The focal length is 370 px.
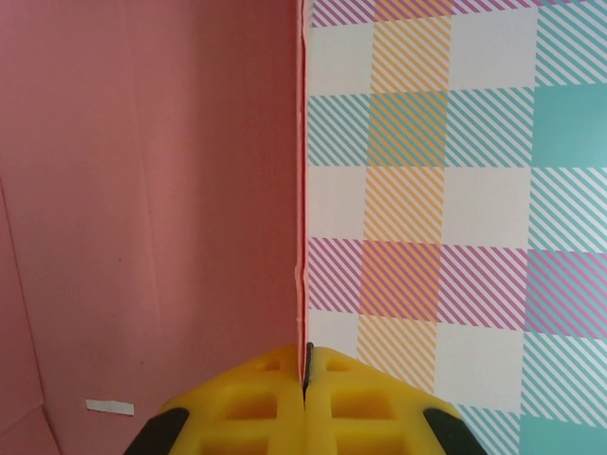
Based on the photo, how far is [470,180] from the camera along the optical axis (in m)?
0.412

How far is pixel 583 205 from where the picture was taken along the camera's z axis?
0.382 m

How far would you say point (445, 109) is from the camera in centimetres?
42.2

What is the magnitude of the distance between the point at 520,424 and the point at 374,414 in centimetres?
42.5

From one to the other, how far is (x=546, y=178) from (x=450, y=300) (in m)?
0.164

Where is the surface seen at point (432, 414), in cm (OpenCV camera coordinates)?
(2.2, 3.0, 6.1)

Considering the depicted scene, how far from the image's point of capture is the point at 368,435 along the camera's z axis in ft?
0.189

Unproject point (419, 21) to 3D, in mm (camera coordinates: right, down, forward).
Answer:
(141, -243, 432)

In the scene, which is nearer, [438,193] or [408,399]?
[408,399]

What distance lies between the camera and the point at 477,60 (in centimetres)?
41.4

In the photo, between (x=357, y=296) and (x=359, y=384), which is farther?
(x=357, y=296)

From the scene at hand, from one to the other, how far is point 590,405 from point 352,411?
0.441 meters

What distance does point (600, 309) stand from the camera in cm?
37.5

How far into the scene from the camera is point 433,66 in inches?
16.78

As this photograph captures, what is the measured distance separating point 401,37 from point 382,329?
34.4 centimetres

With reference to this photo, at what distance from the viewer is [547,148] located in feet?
1.287

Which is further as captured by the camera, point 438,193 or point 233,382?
point 438,193

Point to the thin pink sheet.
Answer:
(142, 190)
